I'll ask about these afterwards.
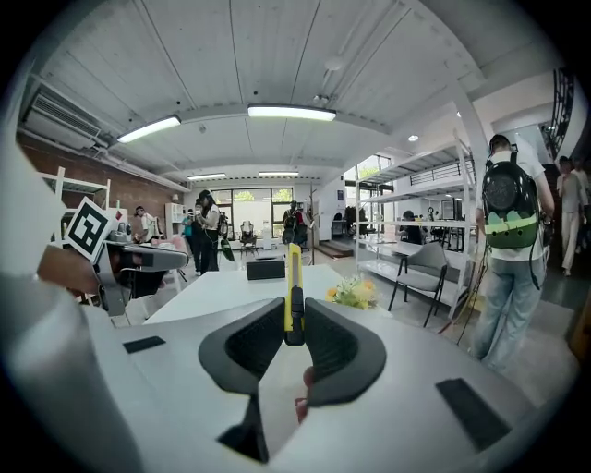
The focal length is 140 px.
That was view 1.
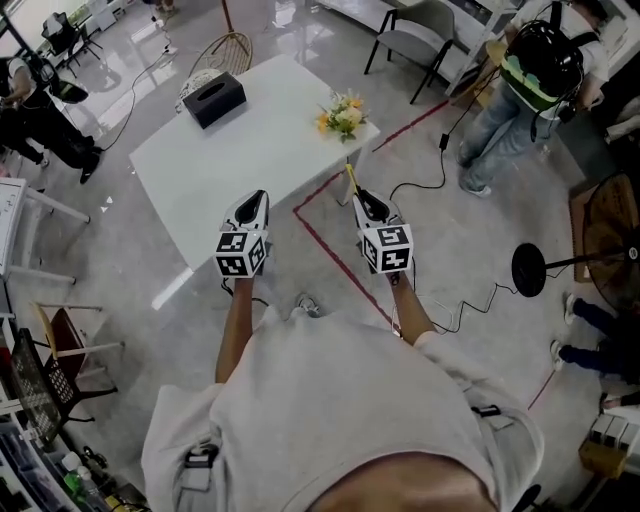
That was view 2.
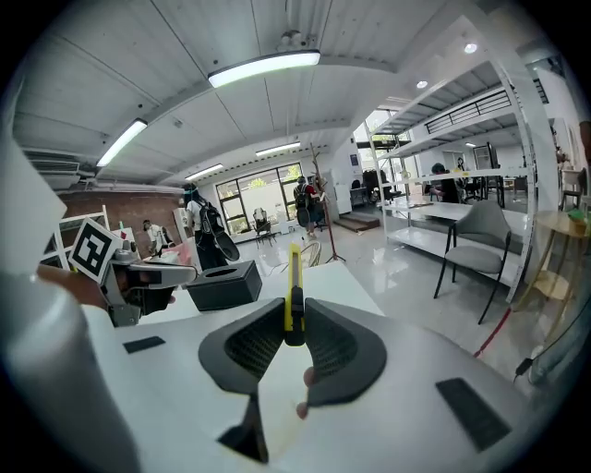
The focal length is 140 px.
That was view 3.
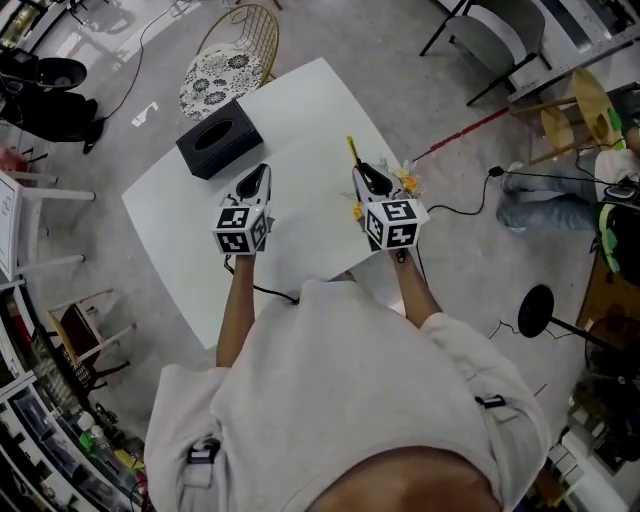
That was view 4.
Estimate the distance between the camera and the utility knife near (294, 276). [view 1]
About 0.12 metres
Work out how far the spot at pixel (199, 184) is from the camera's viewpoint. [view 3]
About 4.54 metres
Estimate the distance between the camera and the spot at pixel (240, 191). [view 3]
About 4.70 metres
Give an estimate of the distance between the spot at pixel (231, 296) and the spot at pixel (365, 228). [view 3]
About 3.42 metres
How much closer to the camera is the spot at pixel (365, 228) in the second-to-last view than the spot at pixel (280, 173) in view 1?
0.73 metres
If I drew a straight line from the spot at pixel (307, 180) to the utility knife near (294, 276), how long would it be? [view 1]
About 5.53 metres
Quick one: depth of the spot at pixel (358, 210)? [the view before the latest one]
About 4.83 metres
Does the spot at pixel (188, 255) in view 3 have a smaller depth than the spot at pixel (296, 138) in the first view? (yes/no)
Yes
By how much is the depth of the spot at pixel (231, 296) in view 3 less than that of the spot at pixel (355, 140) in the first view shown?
2.40 metres
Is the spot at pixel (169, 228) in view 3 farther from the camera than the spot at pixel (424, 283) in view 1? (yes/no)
Yes
